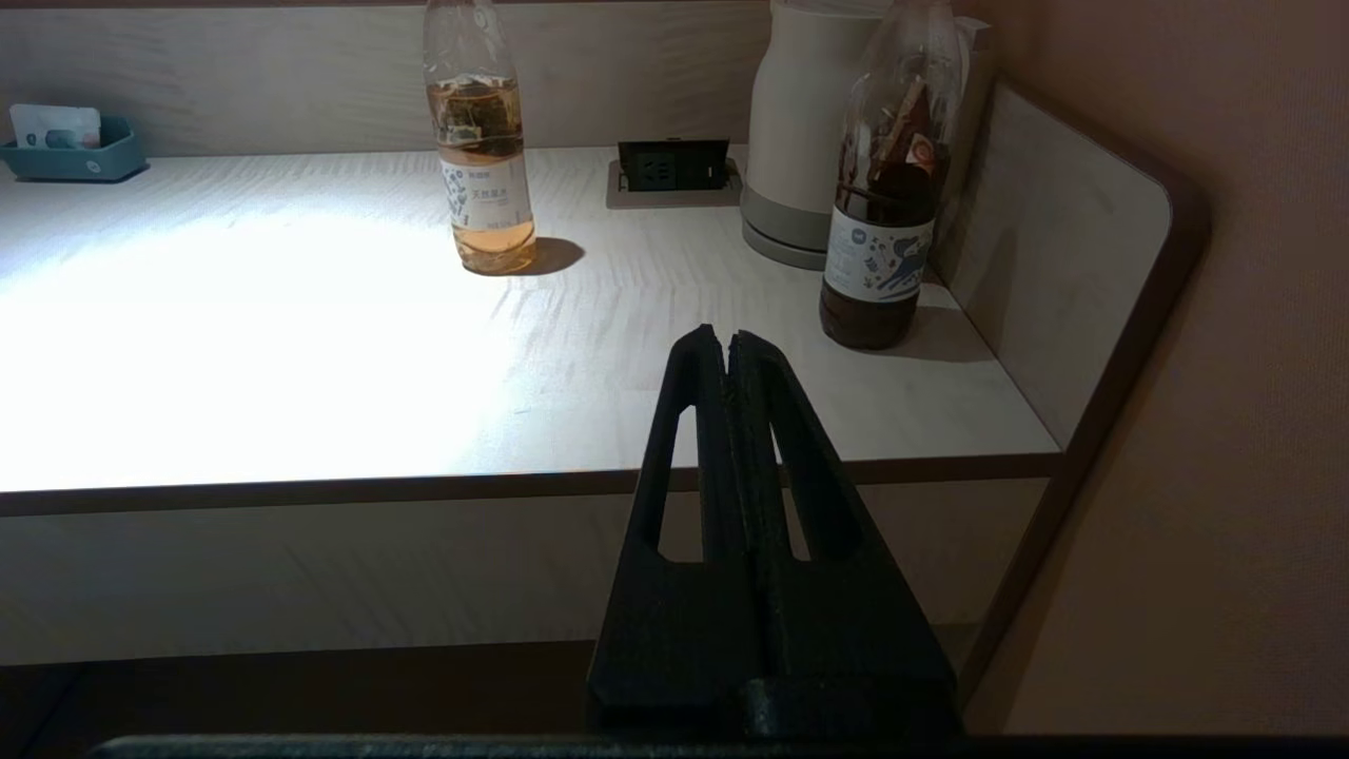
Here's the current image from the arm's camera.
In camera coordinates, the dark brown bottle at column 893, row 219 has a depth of 40.8 centimetres.
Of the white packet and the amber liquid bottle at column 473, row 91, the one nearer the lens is the amber liquid bottle.
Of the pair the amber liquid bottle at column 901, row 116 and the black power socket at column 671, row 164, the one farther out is the black power socket.
